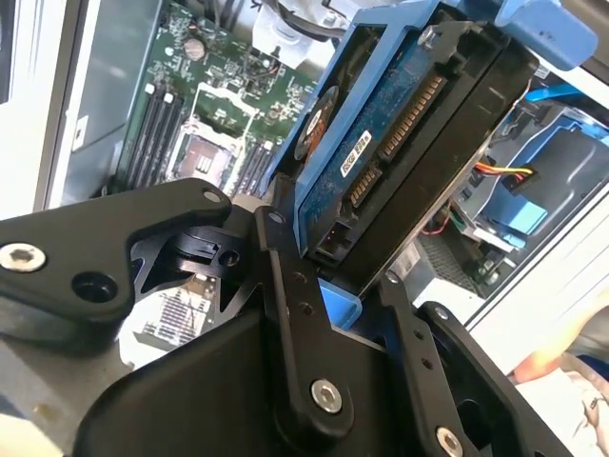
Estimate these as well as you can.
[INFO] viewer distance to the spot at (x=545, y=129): 31.9 centimeters
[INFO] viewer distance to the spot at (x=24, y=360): 5.8 centimeters
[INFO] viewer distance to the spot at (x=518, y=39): 8.3 centimeters
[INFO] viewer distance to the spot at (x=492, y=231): 34.1 centimeters
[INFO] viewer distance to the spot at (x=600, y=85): 26.0 centimeters
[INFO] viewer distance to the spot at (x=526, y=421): 8.6 centimeters
